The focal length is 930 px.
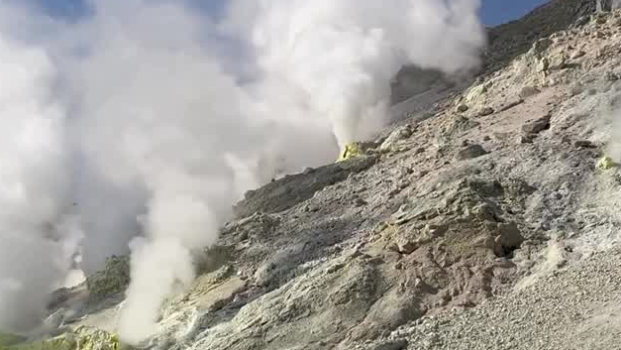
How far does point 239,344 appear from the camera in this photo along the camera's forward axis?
20.3m

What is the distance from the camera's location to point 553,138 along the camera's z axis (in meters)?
28.2

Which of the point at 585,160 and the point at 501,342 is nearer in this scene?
the point at 501,342

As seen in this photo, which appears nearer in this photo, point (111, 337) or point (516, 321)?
point (516, 321)

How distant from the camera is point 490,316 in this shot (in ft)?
57.1

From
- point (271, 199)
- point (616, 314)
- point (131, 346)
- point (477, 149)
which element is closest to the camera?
point (616, 314)

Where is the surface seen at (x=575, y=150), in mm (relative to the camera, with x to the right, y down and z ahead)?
(7373, -689, 25738)

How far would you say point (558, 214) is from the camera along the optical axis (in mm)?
22236

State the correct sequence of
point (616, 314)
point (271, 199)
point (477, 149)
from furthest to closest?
point (271, 199) → point (477, 149) → point (616, 314)

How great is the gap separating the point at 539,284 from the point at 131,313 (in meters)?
14.3

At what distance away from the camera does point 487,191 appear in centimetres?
2417

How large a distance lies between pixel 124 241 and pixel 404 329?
30.0 metres

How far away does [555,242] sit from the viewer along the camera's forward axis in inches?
811

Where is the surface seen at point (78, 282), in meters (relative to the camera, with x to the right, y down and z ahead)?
(-10.39, 4.79, 41.66)

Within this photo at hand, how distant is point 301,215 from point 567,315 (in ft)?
51.4

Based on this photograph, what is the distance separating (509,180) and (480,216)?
111 inches

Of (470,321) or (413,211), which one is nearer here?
(470,321)

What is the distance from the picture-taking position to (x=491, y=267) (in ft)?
66.8

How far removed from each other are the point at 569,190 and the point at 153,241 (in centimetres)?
1557

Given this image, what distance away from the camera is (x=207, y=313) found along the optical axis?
2394cm

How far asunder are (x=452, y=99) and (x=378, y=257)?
27475mm

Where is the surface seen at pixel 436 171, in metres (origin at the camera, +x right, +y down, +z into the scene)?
(3.98, -0.13, 29.33)

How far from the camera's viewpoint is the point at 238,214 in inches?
1399
